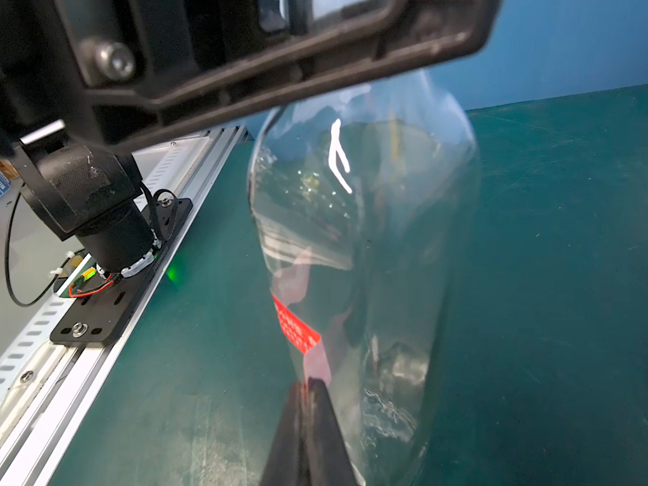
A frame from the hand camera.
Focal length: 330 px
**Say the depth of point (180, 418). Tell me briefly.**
Roughly 24.6cm.

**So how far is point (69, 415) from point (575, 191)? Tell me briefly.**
Best guess: 49.5cm.

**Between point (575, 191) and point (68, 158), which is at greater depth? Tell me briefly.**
Point (575, 191).

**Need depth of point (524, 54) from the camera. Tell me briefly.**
46.0cm, roughly.

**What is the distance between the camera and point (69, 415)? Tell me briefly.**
Approximately 26.0cm.

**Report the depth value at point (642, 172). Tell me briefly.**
It's 34.8cm away.

